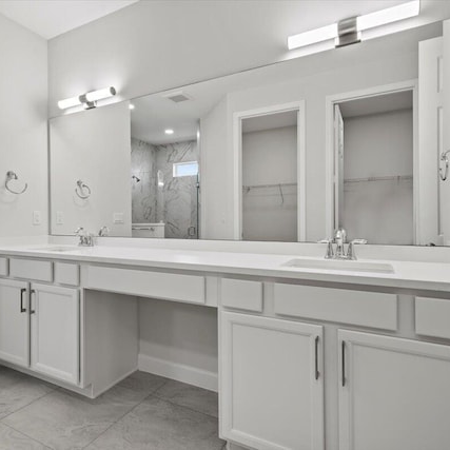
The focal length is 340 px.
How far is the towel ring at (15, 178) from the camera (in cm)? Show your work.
Endpoints: (5, 173), (26, 191)
Real span ~ 20.5 cm
Span in pixels = sqrt((26 - 5)**2 + (191 - 173)**2) = 28 px
Depth = focal length * real span / span in pixels = 340 * 20.5 / 28 = 248.9 cm
